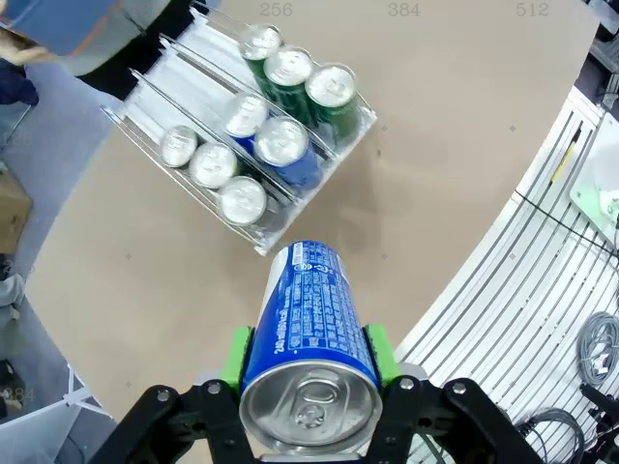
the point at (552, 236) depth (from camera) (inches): 21.4
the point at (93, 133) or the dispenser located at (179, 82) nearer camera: dispenser located at (179, 82)
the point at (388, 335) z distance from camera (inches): 17.5
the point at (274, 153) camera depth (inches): 13.3
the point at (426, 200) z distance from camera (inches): 17.8
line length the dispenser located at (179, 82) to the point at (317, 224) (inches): 13.2
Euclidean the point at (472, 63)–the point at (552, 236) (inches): 13.7
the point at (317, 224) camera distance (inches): 18.5
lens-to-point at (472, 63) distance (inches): 17.9
